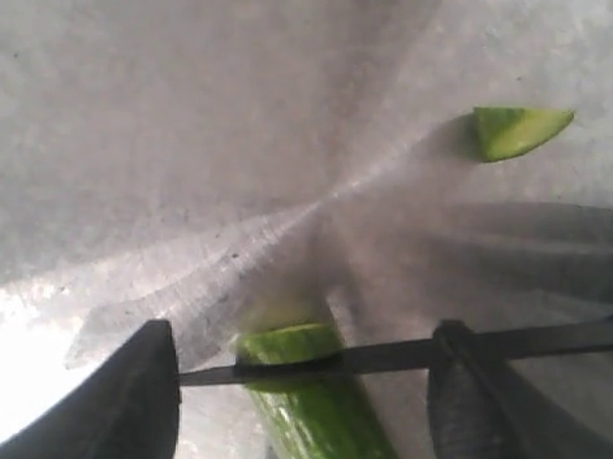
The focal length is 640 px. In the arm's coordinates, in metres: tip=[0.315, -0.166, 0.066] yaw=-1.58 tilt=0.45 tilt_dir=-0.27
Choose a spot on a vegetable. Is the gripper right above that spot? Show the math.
Vegetable: at (320, 433)
Going straight down, the gripper lands at: (288, 341)
Error right in the picture ≈ 0.006 m
Error up in the picture ≈ -0.019 m
Picture right, in the arm's axes = (cos(yaw), sin(yaw)) = (cos(-1.58), sin(-1.58)) = (-0.009, -1.000)
Picture up, in the arm's axes = (-sin(yaw), cos(yaw)) = (1.000, -0.009)
Move = error right * picture right + error up * picture up = 0.006 * (-0.009, -1.000) + (-0.019) * (1.000, -0.009) = (-0.019, -0.006) m
Goal = tip + move = (0.315, -0.166) + (-0.019, -0.006) = (0.296, -0.172) m
Distance to move = sqrt((-0.019)^2 + (-0.006)^2) = 0.01992 m
Lined up (within 0.02 m)? 0.01992 < 0.02, so yes
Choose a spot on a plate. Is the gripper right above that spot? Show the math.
Plate: at (143, 109)
Going straight down, the gripper lands at: (288, 341)
Error right in the picture ≈ -0.036 m
Error up in the picture ≈ 0.058 m
Picture right, in the arm's axes = (cos(yaw), sin(yaw)) = (cos(-1.58), sin(-1.58)) = (-0.009, -1.000)
Picture up, in the arm's axes = (-sin(yaw), cos(yaw)) = (1.000, -0.009)
Move = error right * picture right + error up * picture up = -0.036 * (-0.009, -1.000) + 0.058 * (1.000, -0.009) = (0.058, 0.035) m
Goal = tip + move = (0.315, -0.166) + (0.058, 0.035) = (0.373, -0.131) m
Distance to move = sqrt(0.058^2 + 0.035^2) = 0.068 m
Lined up (within 0.02 m)? 0.068 >= 0.02, so no
